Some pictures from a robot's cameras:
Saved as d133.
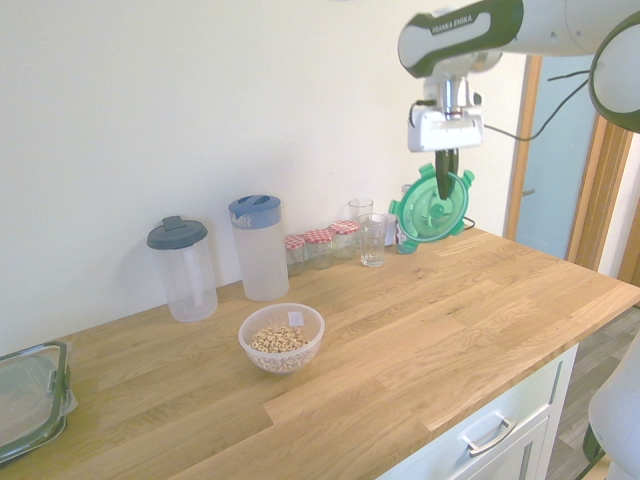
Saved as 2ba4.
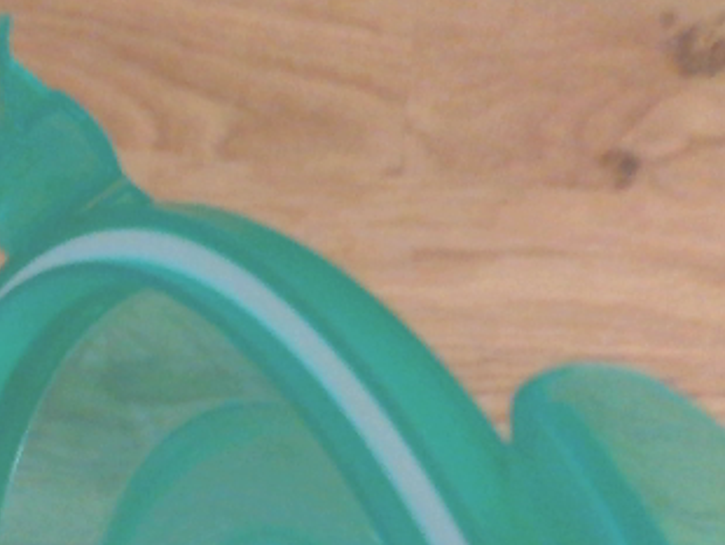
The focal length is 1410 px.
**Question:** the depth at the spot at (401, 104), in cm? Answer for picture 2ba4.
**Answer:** 41.4

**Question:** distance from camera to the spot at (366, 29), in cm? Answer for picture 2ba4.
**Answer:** 41.2

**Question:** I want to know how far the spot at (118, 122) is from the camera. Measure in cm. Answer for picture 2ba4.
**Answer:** 41.2

